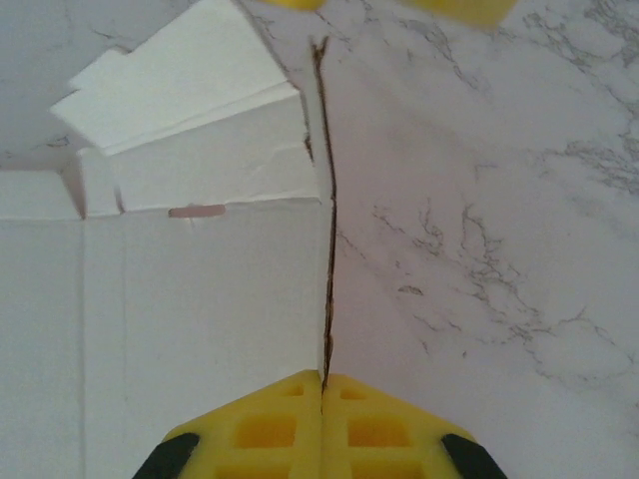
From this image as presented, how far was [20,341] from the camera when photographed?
0.220 m

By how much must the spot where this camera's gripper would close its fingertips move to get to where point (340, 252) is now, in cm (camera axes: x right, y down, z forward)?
(1.2, -3.0, 13.8)

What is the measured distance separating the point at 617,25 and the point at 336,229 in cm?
23.0

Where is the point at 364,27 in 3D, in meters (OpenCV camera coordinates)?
(0.029, -0.137, 0.247)

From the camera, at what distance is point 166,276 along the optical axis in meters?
0.204

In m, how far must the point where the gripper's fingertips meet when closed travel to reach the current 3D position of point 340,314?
0.135

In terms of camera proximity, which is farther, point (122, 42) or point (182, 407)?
point (122, 42)

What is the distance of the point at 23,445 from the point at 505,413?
273mm

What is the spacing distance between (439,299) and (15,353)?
24.5 centimetres

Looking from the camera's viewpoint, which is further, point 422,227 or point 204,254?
point 422,227

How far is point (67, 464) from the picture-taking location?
0.215m

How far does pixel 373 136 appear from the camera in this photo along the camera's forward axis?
0.240 meters

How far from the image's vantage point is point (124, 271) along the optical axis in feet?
0.710

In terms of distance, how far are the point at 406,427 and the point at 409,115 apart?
21.2cm

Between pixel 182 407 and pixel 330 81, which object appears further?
pixel 330 81

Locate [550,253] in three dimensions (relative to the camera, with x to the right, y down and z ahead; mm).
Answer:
(141, 7, 238)

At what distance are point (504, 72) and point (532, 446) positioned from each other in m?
0.229

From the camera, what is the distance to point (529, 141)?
0.245 meters

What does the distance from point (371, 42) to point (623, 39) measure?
6.55 inches

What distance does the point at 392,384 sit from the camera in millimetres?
225

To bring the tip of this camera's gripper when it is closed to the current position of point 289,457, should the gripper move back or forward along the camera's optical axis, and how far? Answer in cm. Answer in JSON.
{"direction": "back", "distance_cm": 3.5}

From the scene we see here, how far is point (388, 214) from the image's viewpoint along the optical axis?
23.6 centimetres

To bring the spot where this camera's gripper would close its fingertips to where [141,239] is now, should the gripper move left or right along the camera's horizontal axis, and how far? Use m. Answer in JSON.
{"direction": "left", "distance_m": 0.097}

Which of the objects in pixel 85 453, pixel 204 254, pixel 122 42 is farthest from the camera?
pixel 122 42

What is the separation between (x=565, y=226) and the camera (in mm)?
241

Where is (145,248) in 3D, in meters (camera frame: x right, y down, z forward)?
(-0.094, 0.003, 0.211)

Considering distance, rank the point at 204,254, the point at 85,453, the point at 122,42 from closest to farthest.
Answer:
the point at 204,254 → the point at 85,453 → the point at 122,42
